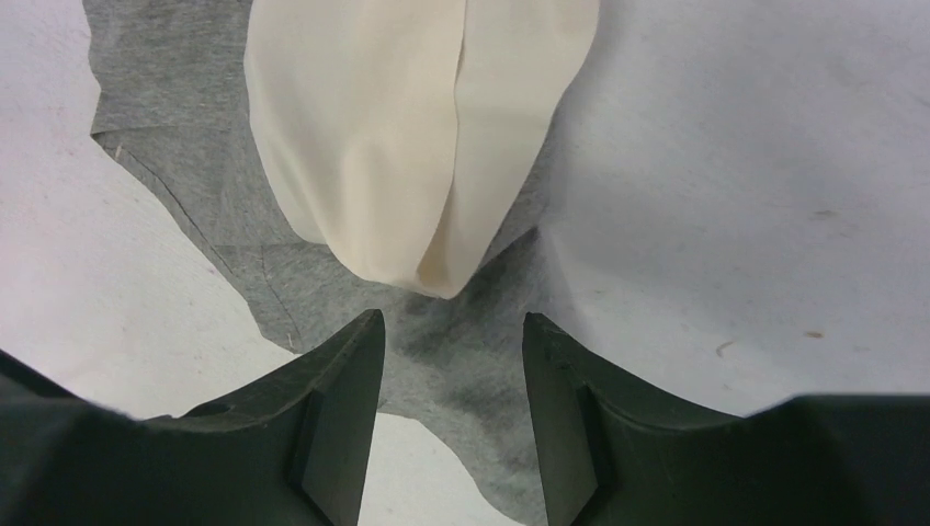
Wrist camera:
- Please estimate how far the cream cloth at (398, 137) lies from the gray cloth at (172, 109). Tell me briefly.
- Looks like 108 millimeters.
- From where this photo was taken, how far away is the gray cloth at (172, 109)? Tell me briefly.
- Close to 190 millimeters.
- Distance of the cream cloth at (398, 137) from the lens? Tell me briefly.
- About 148 millimeters.
